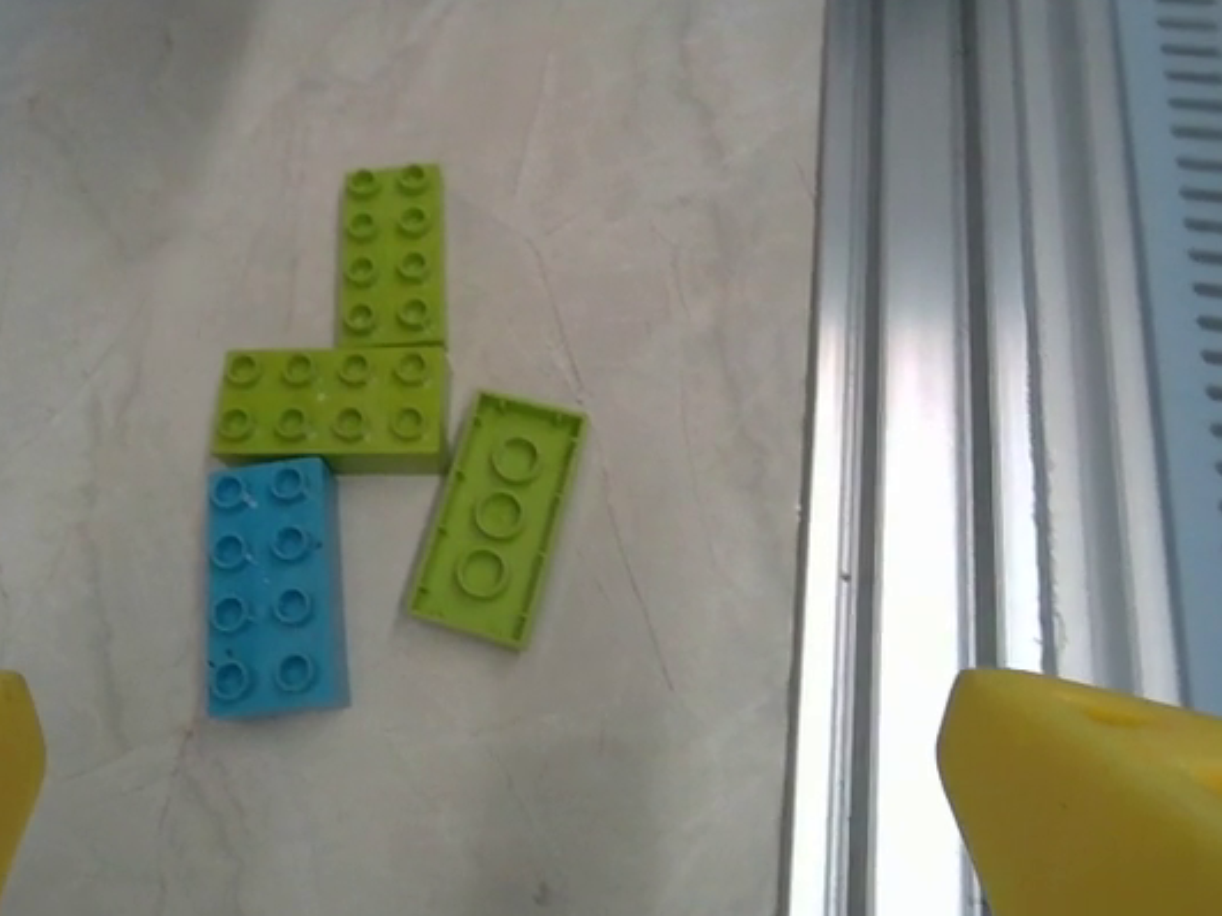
With y measured downward from the top of the image, whose center has the lower y number, the light blue brick seen at (x=277, y=585) or the crosswise green brick seen at (x=337, y=401)?
the crosswise green brick
To get the crosswise green brick seen at (x=337, y=401) out of the picture by the longest sideways route, do I slide it left or right?
right
Putting the tilted green brick seen at (x=495, y=516) and the light blue brick seen at (x=277, y=585) in a lunchbox without changing their sideways order in the image, on which side does the light blue brick seen at (x=277, y=585) end up: left or right?
left
Two claims: the light blue brick seen at (x=277, y=585) is to the left of the tilted green brick seen at (x=495, y=516), or the light blue brick seen at (x=277, y=585) is to the right of the tilted green brick seen at (x=495, y=516), from the camera's view. Which direction appears in the true claim: left or right?
left
Is the crosswise green brick seen at (x=337, y=401)'s pixel x-coordinate less than half the image width?
yes
